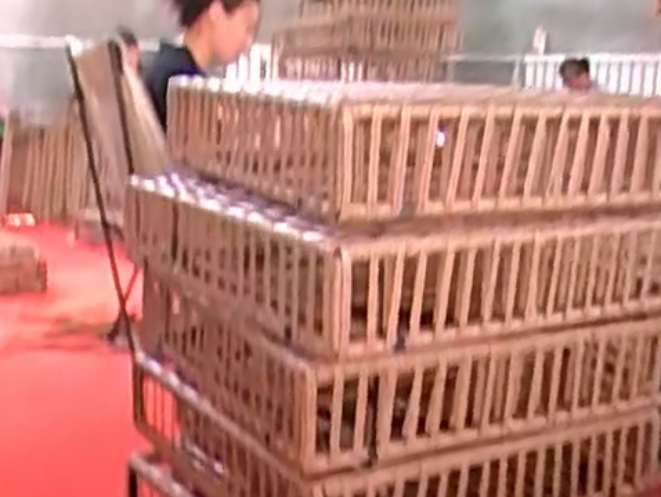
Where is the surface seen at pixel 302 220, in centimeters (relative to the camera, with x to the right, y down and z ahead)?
(-3.4, -3.3, 115.4)

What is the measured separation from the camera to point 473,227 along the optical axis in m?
1.157

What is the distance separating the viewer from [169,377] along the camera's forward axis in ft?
4.989

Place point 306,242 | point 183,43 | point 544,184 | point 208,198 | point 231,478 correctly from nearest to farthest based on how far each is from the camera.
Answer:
point 306,242 → point 544,184 → point 208,198 → point 231,478 → point 183,43

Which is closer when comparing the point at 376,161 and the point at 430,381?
the point at 376,161

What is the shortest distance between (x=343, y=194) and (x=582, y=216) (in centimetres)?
35.6

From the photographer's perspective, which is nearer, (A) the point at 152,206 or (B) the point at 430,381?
(B) the point at 430,381

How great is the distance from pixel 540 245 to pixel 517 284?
5.8cm

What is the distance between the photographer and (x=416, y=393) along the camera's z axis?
1.207 m

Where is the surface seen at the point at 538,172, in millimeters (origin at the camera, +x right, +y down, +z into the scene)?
(259, -95, 1188)

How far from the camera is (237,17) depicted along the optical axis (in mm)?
2623

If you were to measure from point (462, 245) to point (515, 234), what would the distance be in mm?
83

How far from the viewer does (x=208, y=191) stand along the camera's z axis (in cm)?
139.8

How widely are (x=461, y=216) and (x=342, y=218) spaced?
5.96 inches

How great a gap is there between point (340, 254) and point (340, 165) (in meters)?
0.111

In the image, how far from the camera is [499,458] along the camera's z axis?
129.1cm

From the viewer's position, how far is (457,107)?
1123 millimetres

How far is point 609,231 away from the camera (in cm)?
128.3

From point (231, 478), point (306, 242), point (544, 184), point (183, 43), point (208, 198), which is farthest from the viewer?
point (183, 43)

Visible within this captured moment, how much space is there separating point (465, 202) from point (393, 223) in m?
0.092

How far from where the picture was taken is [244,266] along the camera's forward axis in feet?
4.422

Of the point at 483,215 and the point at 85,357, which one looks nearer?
the point at 483,215

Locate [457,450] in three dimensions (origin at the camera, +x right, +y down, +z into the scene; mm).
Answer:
(166, 265, 1251)
